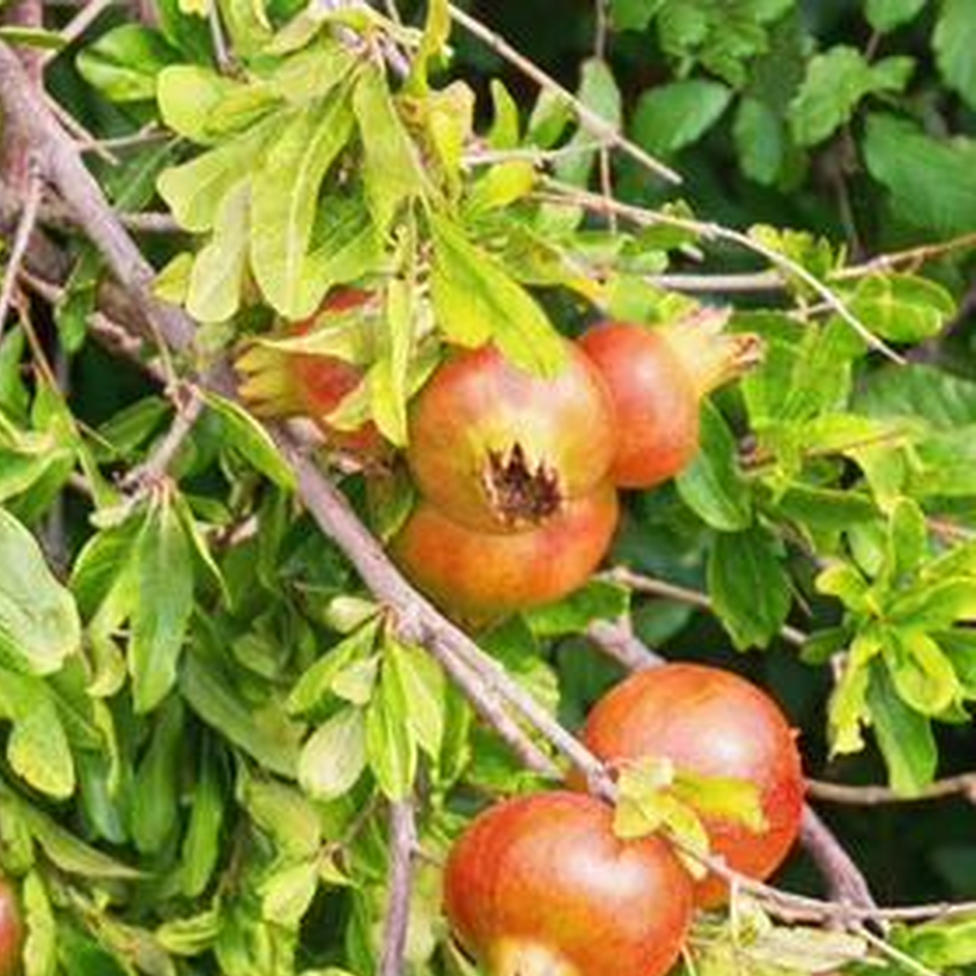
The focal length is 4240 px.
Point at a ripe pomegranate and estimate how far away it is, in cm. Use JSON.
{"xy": [564, 904], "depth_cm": 139.2}
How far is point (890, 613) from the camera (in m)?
1.65
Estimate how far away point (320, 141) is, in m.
1.43
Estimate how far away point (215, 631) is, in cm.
167.3
